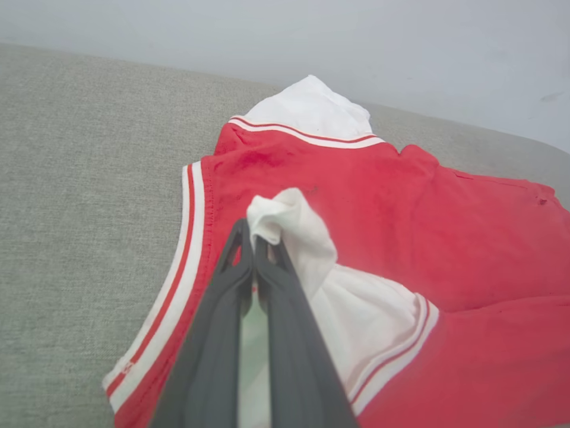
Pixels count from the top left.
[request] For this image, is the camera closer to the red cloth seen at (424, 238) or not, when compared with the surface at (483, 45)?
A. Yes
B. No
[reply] A
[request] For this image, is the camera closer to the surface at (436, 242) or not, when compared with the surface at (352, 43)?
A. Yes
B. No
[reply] A
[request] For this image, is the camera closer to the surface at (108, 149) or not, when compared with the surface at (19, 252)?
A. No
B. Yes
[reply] A
